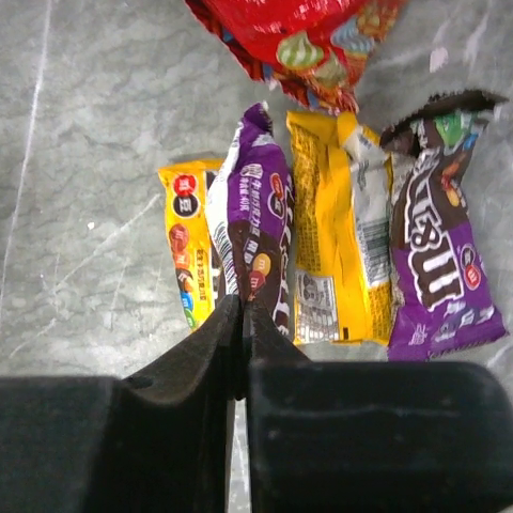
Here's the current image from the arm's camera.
**How much space is there between your fingertips and the larger yellow packet @ (341, 168)? Answer in a sentence.**
The distance separating the larger yellow packet @ (341, 168) from the fingertips is 7.8 cm.

**What's the range from the camera to the red chip bag @ (310, 47)? Answer in a sentence.**
In camera coordinates, the red chip bag @ (310, 47) has a depth of 16.6 cm.

**Work out how far left or right the red chip bag @ (310, 47) is from the claw. Answer in a sentence.**
Taken left-right from the claw, the red chip bag @ (310, 47) is located 2.3 cm right.

**How big is the gap between the gripper tips and the small yellow packet @ (186, 181)? Answer in a sentence.**
From the fingertips, the distance to the small yellow packet @ (186, 181) comes to 8.5 cm.

**Determine whether the purple packet @ (448, 312) is positioned to the right of the gripper in the frame. Answer yes or no.**
Yes.

**How much reach is still needed along the approach axis to get level with the purple packet @ (448, 312)? Answer in a sentence.**
Along where the gripper points, the separation between its tips and the purple packet @ (448, 312) is 1.6 cm.

